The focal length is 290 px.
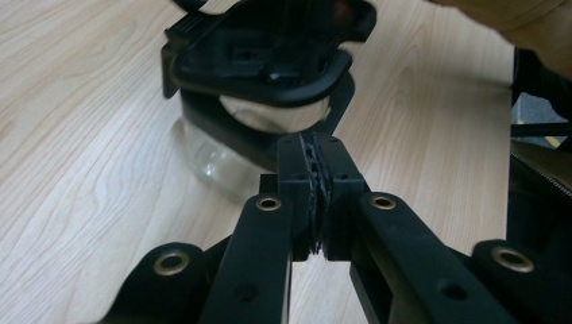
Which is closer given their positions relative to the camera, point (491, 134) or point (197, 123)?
point (197, 123)

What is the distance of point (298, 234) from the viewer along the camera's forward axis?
8.2cm

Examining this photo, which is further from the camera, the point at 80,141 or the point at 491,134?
the point at 491,134

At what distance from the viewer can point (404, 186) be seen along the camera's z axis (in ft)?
0.766

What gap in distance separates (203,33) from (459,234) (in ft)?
0.745

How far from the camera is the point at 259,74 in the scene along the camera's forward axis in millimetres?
135

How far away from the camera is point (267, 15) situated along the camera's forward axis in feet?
0.502

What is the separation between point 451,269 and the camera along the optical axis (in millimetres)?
52

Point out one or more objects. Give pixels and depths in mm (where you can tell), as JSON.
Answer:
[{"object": "raised lid", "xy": [270, 54], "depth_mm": 142}, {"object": "glass", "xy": [208, 158]}]

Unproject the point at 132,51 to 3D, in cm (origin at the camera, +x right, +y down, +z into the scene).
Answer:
(-12.2, -8.8, 23.1)

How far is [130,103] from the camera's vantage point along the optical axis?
211 millimetres

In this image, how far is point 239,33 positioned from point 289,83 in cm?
4.0

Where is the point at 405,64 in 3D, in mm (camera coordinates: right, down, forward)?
(122, -101, 299)

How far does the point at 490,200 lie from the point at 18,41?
0.390 m

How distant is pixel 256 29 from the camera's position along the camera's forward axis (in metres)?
0.149

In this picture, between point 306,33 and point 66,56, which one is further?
point 66,56

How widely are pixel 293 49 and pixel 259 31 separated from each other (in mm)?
20

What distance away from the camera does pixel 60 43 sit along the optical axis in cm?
22.0
